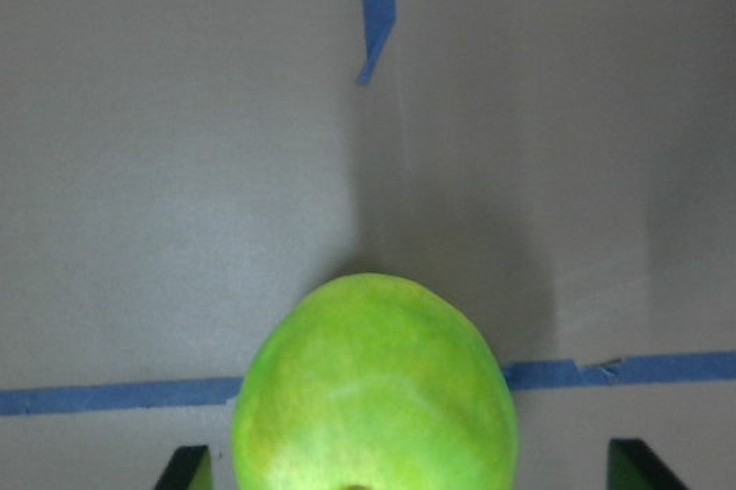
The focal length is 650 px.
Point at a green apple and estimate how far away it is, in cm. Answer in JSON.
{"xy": [374, 439], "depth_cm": 15.5}
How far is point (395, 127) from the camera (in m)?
0.20
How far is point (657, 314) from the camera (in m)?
0.20
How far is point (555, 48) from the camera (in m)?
0.19
